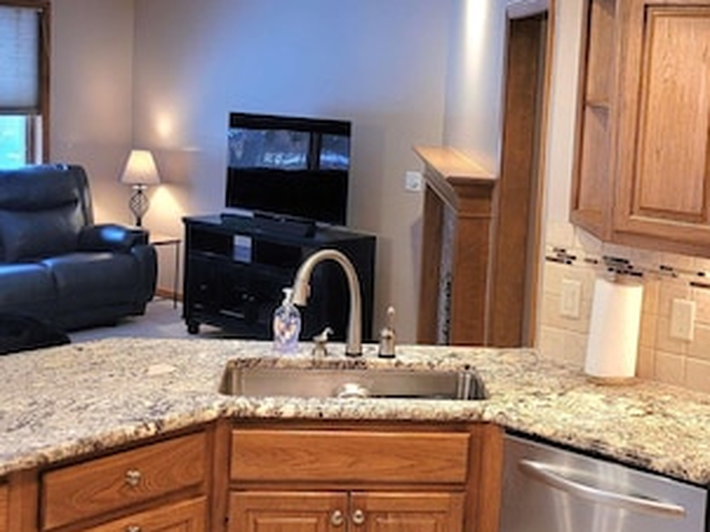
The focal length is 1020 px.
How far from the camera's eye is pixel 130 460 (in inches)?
95.8

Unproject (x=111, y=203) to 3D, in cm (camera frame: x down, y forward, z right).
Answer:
(-48, 791, -179)

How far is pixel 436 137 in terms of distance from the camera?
6038mm

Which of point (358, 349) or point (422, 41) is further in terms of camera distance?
point (422, 41)

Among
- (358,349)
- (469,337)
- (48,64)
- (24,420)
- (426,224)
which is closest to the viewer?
(24,420)

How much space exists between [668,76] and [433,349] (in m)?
1.13

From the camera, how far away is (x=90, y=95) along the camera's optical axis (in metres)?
7.62

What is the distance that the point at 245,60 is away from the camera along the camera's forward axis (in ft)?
23.4

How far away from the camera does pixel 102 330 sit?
6885 mm

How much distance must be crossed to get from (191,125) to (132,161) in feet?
1.57

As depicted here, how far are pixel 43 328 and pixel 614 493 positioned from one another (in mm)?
2581

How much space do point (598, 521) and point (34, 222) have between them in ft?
17.1

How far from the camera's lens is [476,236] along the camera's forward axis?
4087 mm

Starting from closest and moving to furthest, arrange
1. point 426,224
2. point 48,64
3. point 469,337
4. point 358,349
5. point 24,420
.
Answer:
1. point 24,420
2. point 358,349
3. point 469,337
4. point 426,224
5. point 48,64

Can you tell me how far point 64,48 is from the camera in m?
7.40

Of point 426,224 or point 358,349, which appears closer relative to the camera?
point 358,349

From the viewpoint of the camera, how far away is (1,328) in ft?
13.4

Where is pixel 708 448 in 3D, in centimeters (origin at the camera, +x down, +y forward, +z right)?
(43, 237, 84)

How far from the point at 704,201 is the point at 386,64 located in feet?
13.0

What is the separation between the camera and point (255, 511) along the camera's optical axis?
2624 mm

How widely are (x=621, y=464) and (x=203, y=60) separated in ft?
18.5

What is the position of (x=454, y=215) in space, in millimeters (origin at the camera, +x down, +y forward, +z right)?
(-206, 4143, 409)
